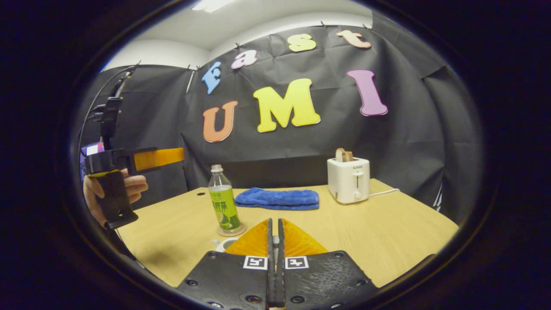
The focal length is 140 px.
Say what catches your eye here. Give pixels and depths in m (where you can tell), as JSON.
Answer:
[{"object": "teapot", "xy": [224, 244]}, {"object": "round coaster", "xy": [239, 231], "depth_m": 0.324}, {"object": "folded blue cloth", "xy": [277, 199], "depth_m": 0.493}, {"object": "water bottle", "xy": [224, 203]}, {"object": "wooden table", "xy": [387, 224]}, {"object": "white toaster", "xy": [348, 178], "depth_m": 0.394}]

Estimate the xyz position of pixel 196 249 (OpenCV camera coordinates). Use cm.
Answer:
(-19.6, 25.2, 21.8)

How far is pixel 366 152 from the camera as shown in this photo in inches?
22.14

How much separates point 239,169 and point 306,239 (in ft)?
2.40

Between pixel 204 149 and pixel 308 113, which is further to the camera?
pixel 204 149

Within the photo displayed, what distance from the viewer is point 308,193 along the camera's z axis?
52.5 centimetres

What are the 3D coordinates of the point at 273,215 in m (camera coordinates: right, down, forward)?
(-0.011, 0.216, 0.423)

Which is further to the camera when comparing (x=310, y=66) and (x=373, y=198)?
(x=310, y=66)

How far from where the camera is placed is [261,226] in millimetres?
118

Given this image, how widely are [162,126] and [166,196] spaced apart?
2.059ft

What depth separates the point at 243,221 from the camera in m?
0.39

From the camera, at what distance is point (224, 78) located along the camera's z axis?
854 millimetres

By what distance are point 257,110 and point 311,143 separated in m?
0.38

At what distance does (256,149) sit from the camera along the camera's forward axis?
752 millimetres

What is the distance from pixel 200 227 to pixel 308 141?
61.3 cm

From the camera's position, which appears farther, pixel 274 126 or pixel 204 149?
pixel 204 149

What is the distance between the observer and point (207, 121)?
2.886 feet

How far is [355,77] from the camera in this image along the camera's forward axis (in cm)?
50.2
